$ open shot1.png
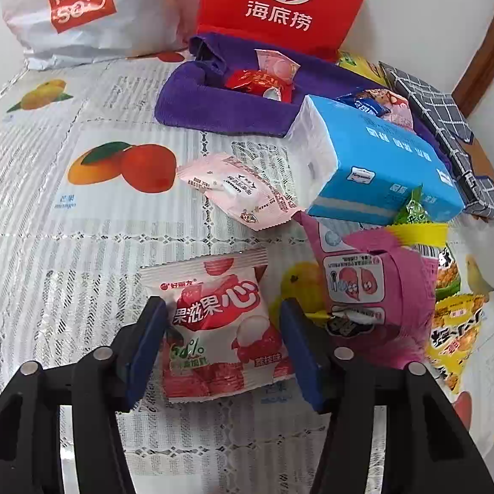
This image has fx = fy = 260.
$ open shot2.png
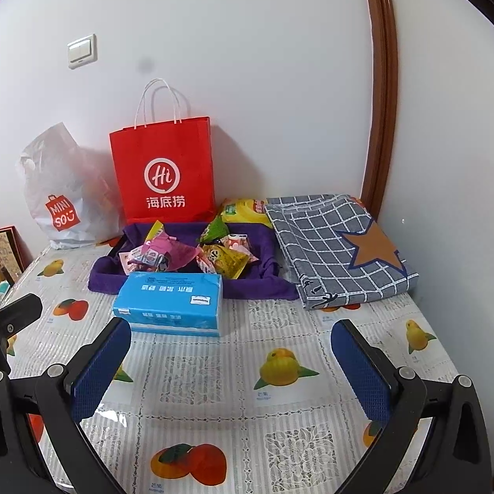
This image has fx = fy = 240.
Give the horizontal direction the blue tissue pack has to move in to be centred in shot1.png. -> Left.
